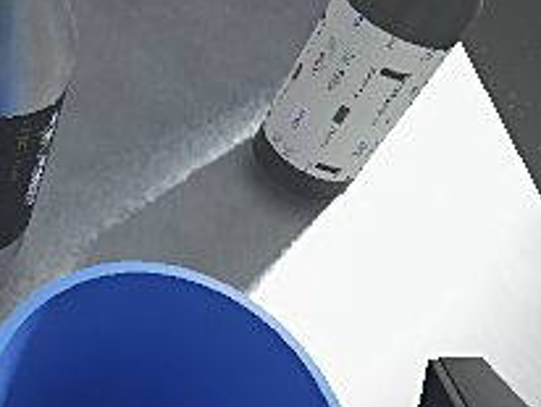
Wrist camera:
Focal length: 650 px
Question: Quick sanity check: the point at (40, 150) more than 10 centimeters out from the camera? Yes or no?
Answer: Yes

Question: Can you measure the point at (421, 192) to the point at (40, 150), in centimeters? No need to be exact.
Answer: Roughly 25 centimeters

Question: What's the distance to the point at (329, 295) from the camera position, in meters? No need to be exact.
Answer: Roughly 0.31 meters

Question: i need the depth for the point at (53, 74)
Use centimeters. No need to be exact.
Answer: Roughly 18 centimeters

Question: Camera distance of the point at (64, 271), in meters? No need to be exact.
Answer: Roughly 0.25 meters

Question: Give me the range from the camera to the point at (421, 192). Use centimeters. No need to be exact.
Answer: Roughly 40 centimeters

